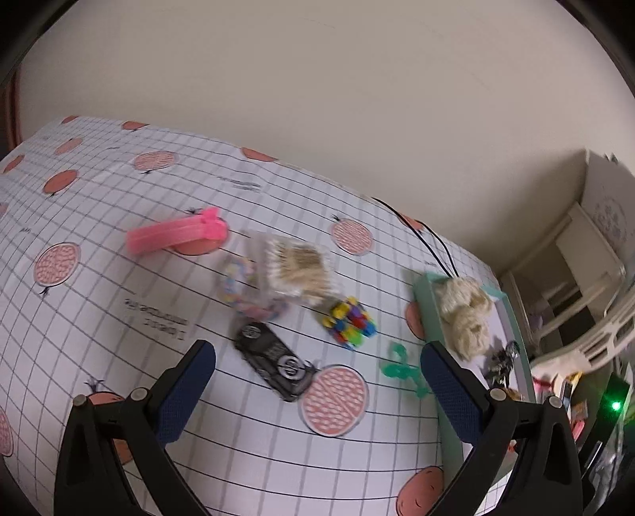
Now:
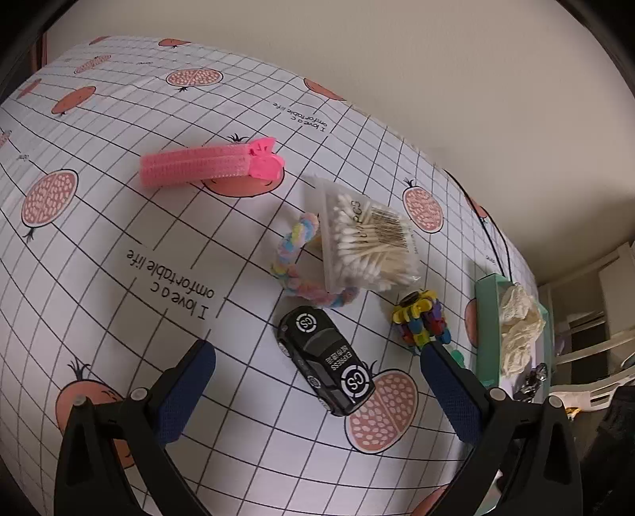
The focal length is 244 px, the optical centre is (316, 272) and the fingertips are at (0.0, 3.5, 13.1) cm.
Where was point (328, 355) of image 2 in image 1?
[266, 350]
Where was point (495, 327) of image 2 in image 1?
[436, 318]
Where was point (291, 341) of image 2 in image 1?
[243, 346]
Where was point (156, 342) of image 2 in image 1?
[151, 359]
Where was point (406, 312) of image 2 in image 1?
[331, 316]
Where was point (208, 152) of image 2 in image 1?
[174, 225]
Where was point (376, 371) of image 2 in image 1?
[319, 367]
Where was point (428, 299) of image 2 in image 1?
[346, 303]
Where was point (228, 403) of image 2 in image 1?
[205, 398]
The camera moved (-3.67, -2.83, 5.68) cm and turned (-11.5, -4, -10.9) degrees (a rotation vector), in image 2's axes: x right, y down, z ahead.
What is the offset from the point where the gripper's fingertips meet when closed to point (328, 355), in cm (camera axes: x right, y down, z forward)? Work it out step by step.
Match in image 1: (266, 350)
Lens distortion: small
Without the rotation = (266, 350) rotated by (11.5, 4, 10.9) degrees = (276, 290)
Disparity in y = 290 - 355 = -65 px
Pixels from centre = 290 - 272 = 18 px
Depth = (focal length * move down - pixels from centre * move ahead) / disparity = (244 * (-2.83) - 18 * 5.68) / (-65) = (-690.52 - 102.24) / (-65) = -792.76 / (-65) = 12.2 cm
Right of the camera: about 0.6 cm
Down from the camera: about 4.3 cm
From the fingertips = (right, down, depth) - fingertips = (0.6, 4.3, 12.2) - (0.0, 3.5, 13.1) = (0.6, 0.8, -0.9) cm
Is that point where the fingertips would close? yes
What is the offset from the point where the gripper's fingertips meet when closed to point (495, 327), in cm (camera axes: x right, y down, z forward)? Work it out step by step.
Match in image 1: (436, 318)
Lens distortion: too large to triangulate
Depth: about 19.7 cm
Right of the camera: about 18.6 cm
Down from the camera: about 5.7 cm
From the fingertips = (right, down, depth) - fingertips = (18.6, 5.7, 19.7) - (0.0, 3.5, 13.1) = (18.6, 2.2, 6.6) cm
Is that point where the fingertips would close? no
